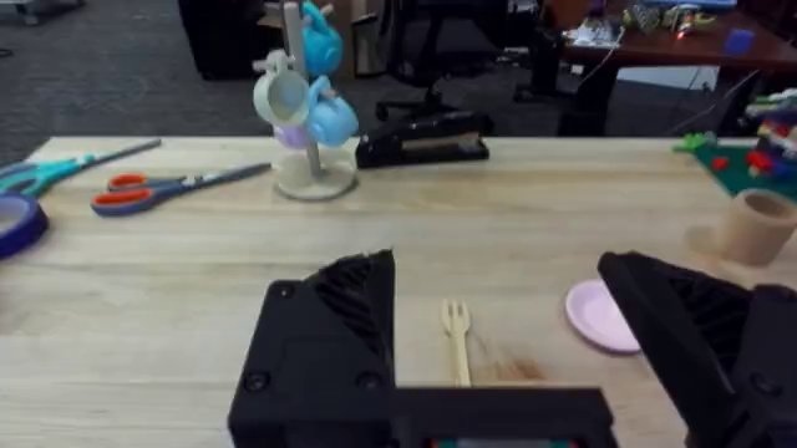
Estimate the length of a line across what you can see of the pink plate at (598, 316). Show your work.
Real size ~ 7.3 cm
Edges: (576, 284), (615, 352)
Size in the image = sqrt((615 - 576)**2 + (352 - 284)**2) = 78 px
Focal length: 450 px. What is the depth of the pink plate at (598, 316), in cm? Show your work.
Depth = focal length * real size / size in the image = 450 * 7.3 / 78 = 42.1 cm
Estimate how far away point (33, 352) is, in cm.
38.4
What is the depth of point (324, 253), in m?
0.48
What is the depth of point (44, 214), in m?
0.51
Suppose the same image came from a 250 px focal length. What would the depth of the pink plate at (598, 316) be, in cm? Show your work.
Depth = focal length * real size / size in the image = 250 * 7.3 / 78 = 23.4 cm
